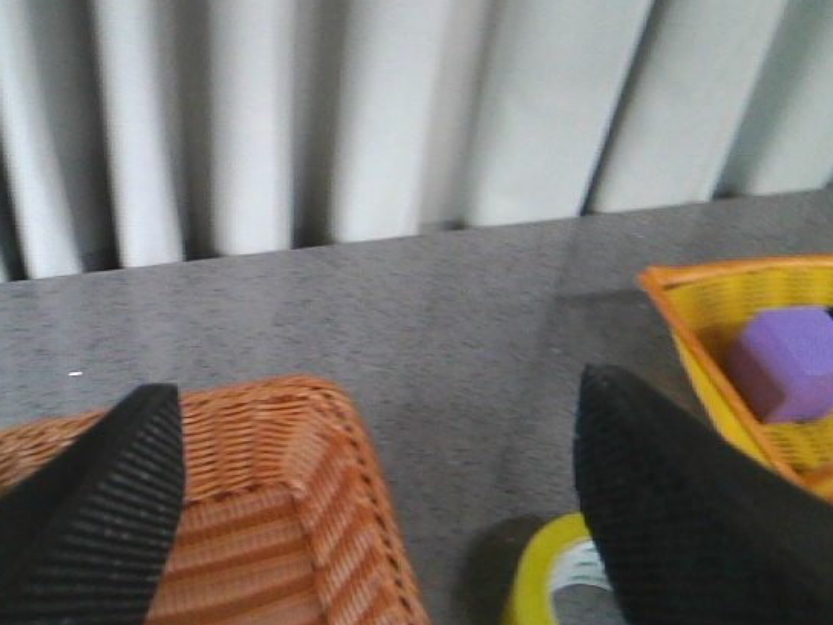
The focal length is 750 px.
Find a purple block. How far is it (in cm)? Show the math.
Position in the image: (793, 365)
Opposite edges: (752, 319), (832, 410)
Size in the image = sqrt((832 - 752)^2 + (410 - 319)^2) = 121 px
True size ≈ 8.4 cm
Depth = focal length * true size / size in the image = 750 * 8.4 / 121 = 52.1 cm
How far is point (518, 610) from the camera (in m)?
0.383
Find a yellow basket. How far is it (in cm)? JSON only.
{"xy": [706, 302], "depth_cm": 59.4}
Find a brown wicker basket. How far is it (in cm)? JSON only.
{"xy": [287, 544], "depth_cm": 43.6}
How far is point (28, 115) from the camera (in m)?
0.533
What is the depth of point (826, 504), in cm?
7.4
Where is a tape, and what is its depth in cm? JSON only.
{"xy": [559, 559], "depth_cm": 41.3}
